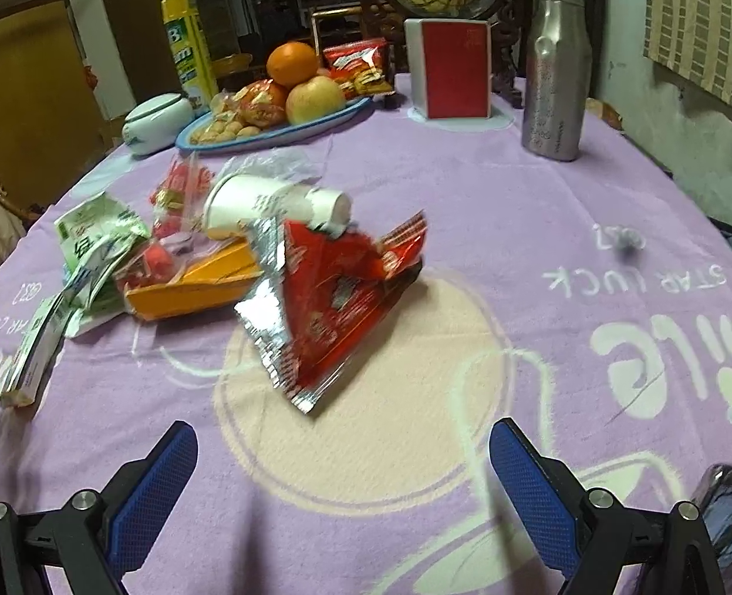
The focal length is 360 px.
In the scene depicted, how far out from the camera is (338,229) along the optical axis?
16.0cm

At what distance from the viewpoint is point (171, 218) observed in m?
0.23

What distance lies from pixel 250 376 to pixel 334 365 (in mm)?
49

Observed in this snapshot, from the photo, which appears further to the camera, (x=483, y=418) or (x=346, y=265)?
(x=346, y=265)

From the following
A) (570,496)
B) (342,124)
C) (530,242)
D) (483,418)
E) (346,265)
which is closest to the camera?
(570,496)

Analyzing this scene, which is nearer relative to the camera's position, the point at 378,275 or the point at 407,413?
the point at 407,413

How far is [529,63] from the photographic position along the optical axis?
304mm

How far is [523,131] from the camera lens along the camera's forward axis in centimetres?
36.6

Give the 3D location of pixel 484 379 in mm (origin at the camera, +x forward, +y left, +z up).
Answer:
(171, -60, -40)

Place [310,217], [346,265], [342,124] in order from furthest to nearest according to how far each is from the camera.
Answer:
[342,124] > [310,217] > [346,265]

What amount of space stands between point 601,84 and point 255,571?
6.505 feet

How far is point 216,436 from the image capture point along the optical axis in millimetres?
161

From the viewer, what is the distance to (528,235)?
0.25 m

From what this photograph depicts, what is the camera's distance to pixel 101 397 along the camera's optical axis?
0.18 meters

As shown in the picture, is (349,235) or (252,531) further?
(349,235)

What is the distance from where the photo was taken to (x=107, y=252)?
8.07 inches

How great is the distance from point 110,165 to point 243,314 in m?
0.61

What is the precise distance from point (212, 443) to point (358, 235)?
0.13 meters

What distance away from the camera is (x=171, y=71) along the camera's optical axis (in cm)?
174.2

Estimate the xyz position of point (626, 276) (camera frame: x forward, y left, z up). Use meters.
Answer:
(0.212, -0.188, 0.019)

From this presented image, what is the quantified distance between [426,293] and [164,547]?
20.0 cm

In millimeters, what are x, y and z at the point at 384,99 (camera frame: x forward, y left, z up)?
(521, -33, 319)

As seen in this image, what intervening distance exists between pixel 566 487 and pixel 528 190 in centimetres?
28.7
